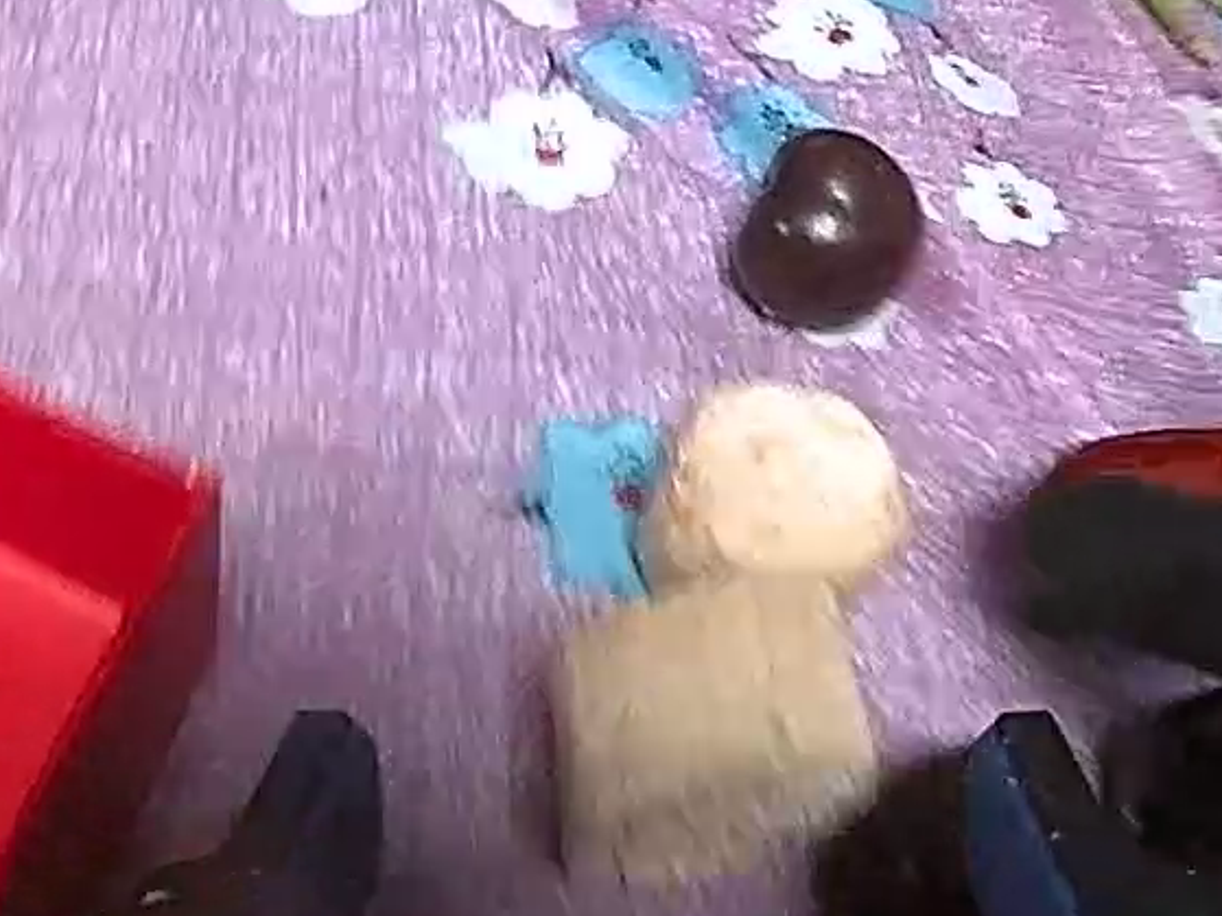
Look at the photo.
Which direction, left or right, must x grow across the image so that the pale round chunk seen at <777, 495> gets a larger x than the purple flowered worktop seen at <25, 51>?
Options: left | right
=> right
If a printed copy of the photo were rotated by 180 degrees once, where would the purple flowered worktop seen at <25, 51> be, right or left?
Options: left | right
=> right
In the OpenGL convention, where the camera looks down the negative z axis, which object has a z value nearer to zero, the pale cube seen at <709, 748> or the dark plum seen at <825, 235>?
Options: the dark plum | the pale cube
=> the pale cube
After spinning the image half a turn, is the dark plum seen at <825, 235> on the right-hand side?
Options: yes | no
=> no
